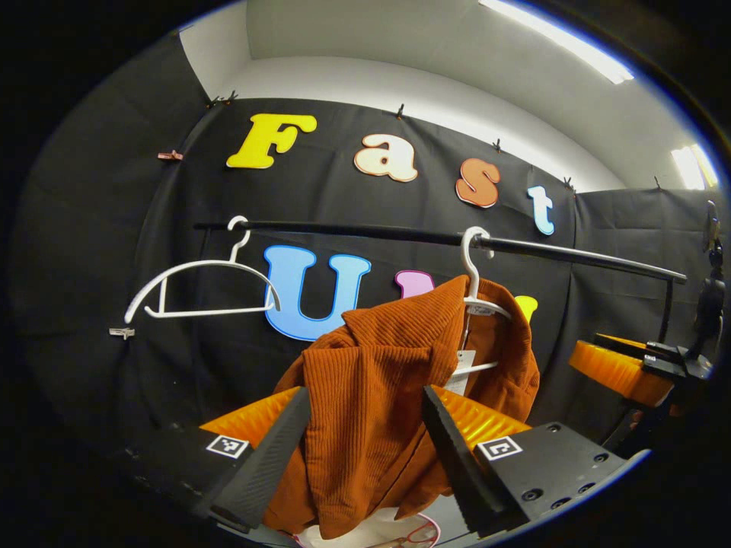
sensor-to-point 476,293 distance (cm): 26.1
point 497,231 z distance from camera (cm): 82.9
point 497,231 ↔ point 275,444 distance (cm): 97.1
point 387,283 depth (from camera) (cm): 76.5
